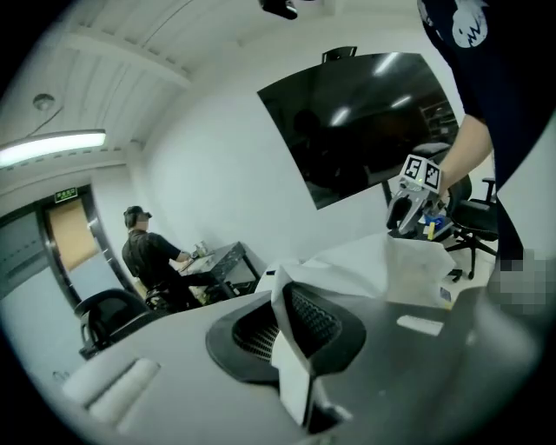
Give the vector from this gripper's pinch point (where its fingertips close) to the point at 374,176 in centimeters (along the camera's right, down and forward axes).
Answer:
(47.2, -26.8, 44.7)

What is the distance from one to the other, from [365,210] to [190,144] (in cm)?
187.9

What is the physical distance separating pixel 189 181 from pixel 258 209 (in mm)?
904

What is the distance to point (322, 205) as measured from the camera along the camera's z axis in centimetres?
65.3

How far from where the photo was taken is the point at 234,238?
1.400m

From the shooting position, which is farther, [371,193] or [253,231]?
[253,231]

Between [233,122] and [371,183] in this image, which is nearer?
[371,183]

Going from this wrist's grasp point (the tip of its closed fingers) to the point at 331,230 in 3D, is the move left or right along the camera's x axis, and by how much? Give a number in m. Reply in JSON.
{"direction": "right", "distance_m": 0.461}

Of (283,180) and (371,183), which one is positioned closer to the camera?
(371,183)

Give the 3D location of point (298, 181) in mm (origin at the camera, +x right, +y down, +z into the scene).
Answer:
(159, -313, 1065)

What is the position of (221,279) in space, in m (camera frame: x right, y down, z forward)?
(-0.477, 0.506, 0.980)

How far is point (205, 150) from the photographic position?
115.4 cm

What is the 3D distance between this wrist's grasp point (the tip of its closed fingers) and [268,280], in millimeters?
1135

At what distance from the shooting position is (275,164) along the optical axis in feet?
3.488

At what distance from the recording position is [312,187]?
2.083ft

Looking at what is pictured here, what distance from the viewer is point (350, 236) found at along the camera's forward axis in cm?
111.1

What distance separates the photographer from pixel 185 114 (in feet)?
3.504

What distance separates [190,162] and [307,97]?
1.345m

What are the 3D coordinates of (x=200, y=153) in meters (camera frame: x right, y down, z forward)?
(-0.834, -0.689, 1.176)

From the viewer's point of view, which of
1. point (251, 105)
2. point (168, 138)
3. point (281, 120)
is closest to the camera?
point (281, 120)

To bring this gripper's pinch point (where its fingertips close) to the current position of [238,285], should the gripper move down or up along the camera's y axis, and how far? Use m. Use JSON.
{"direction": "down", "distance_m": 0.761}

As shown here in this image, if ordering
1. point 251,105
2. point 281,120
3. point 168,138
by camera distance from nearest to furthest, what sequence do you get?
point 281,120
point 251,105
point 168,138

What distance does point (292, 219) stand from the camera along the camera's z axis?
1181mm

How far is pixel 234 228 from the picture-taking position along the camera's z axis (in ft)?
4.441

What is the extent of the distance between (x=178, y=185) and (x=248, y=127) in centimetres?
111.1

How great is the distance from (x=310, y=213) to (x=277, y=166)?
0.495 meters

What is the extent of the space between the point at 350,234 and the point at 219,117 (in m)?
1.672
